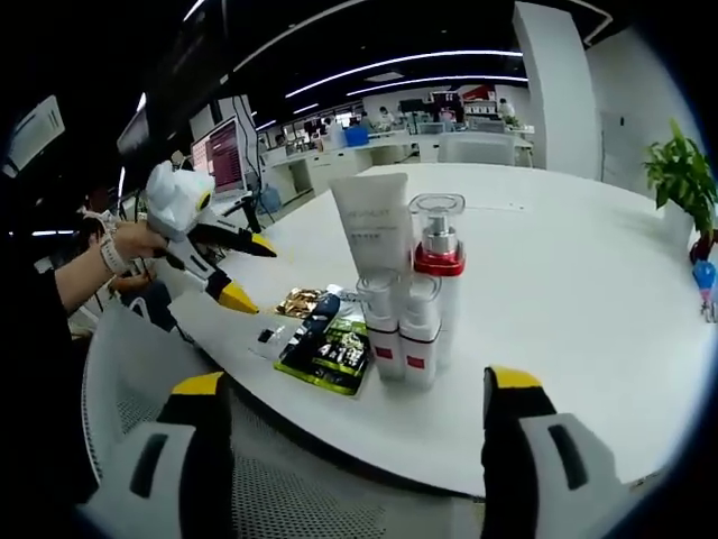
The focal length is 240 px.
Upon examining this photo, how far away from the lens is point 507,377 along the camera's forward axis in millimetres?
78

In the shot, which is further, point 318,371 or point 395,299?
point 318,371

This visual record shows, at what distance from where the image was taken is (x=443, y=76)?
146.06 inches

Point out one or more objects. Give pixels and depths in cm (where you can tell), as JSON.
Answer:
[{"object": "white tube", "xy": [377, 230], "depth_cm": 16.9}, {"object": "round white table", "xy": [572, 292]}, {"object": "red collar", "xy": [438, 270], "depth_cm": 15.3}]

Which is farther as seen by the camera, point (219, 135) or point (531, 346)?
point (219, 135)

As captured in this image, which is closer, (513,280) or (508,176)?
(513,280)

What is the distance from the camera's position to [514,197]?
20.88 inches

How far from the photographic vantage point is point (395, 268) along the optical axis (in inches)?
6.80

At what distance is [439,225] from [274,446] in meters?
0.260

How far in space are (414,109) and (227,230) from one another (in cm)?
525.8

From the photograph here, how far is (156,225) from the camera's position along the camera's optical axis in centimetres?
19.4

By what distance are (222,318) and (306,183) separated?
358.9 cm

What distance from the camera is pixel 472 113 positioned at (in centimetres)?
358.8

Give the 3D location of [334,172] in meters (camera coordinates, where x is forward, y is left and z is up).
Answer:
(2.811, 0.271, 1.217)

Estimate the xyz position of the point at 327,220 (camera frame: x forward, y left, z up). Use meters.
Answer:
(0.630, 0.080, 0.130)

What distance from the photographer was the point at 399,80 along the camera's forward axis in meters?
4.176

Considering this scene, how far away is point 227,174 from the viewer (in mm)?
586

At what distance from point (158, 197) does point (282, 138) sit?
19.311 feet
